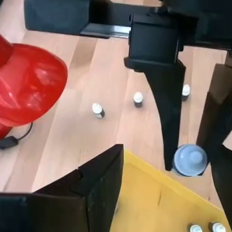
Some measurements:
1. Does the capped bottle at column 190, row 159 appear on the right-hand side relative to the gripper?
(A) Yes (B) No
A
